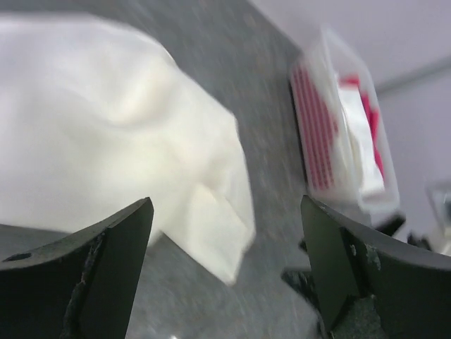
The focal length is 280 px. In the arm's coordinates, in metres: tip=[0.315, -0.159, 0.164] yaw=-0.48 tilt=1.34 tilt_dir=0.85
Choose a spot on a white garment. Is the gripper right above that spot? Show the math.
White garment: pixel (107, 127)
Spot straight below the gripper: (107, 234)
Offset right in the image ≈ -0.030 m
Offset up in the image ≈ 0.085 m
Image right, in the arm's axes = (cos(yaw), sin(yaw)) = (cos(-0.48), sin(-0.48)) = (0.887, -0.462)
Image up, in the arm's axes = (-sin(yaw), cos(yaw)) = (0.462, 0.887)
Move = offset right × image right + offset up × image up = -0.030 × (0.887, -0.462) + 0.085 × (0.462, 0.887) = (0.013, 0.089) m
Target = tip + move = (0.315, -0.159) + (0.013, 0.089) = (0.328, -0.070) m
Distance to move = √(0.013² + 0.089²) = 0.090 m
Lined up (within 0.02 m)? 0.090 ≥ 0.02, so no
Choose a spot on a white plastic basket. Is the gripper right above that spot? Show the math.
White plastic basket: pixel (329, 61)
Spot straight below the gripper: (107, 234)
Offset right in the image ≈ 0.296 m
Offset up in the image ≈ 0.315 m
Image right, in the arm's axes = (cos(yaw), sin(yaw)) = (cos(-0.48), sin(-0.48)) = (0.887, -0.462)
Image up, in the arm's axes = (-sin(yaw), cos(yaw)) = (0.462, 0.887)
Move = offset right × image right + offset up × image up = 0.296 × (0.887, -0.462) + 0.315 × (0.462, 0.887) = (0.408, 0.143) m
Target = tip + move = (0.315, -0.159) + (0.408, 0.143) = (0.723, -0.016) m
Distance to move = √(0.408² + 0.143²) = 0.432 m
Lined up (within 0.02 m)? 0.432 ≥ 0.02, so no
